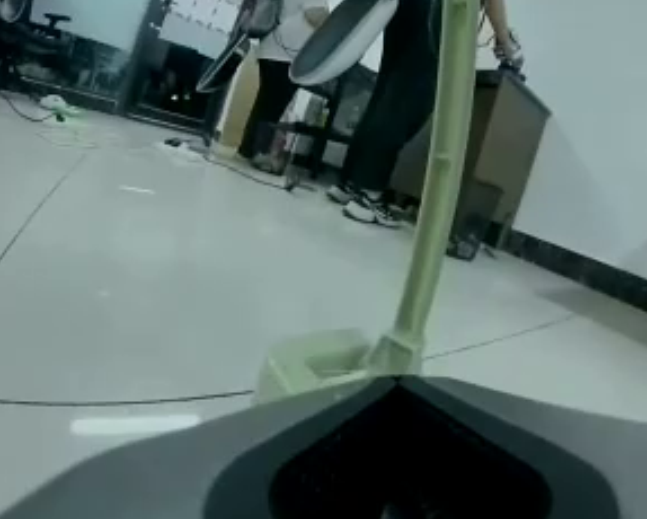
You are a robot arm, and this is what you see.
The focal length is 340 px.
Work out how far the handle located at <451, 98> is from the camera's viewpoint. 12.4 cm
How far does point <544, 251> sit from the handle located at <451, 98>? 156.3 cm
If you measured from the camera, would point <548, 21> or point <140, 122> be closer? Point <548, 21>
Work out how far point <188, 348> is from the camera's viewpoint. 30.2 cm
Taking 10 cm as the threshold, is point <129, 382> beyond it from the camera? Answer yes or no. Yes
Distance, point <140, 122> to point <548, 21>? 299.8 cm
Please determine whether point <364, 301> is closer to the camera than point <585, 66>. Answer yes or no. Yes
